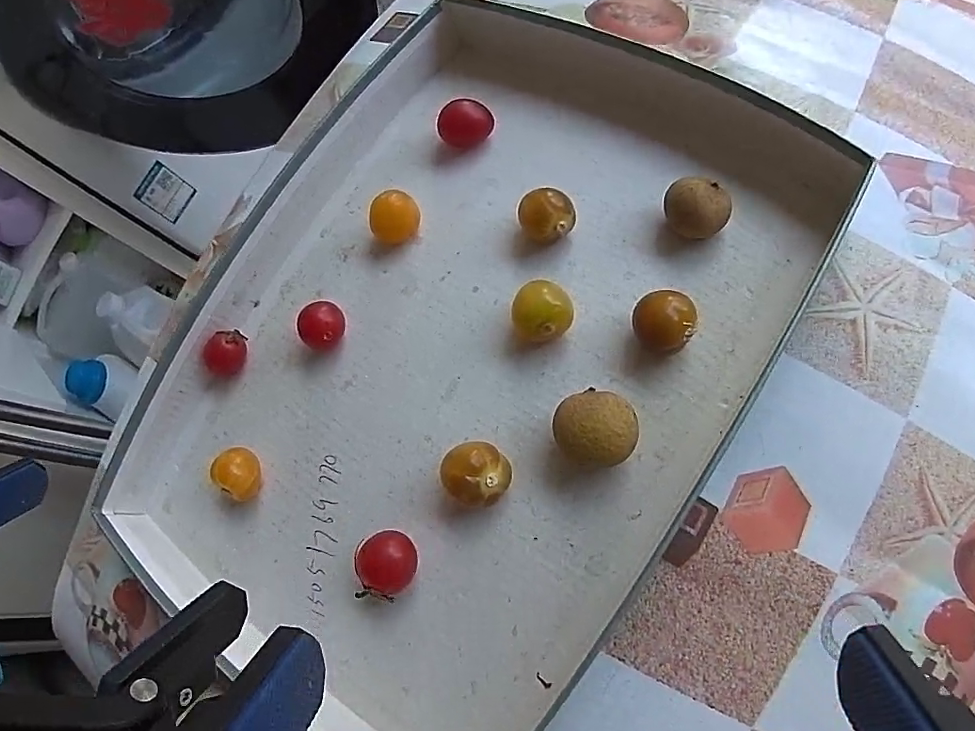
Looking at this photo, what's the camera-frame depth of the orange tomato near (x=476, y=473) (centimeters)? Around 20.3 cm.
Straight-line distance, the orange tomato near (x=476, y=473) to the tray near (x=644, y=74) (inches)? They're about 6.9 in apart.
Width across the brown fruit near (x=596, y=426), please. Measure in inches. 1.1 in, roughly.
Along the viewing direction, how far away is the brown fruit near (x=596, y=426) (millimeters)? About 195 mm.
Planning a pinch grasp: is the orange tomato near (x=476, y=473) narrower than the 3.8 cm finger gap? Yes.
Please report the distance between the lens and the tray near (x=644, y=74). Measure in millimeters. Estimated at 218 mm.
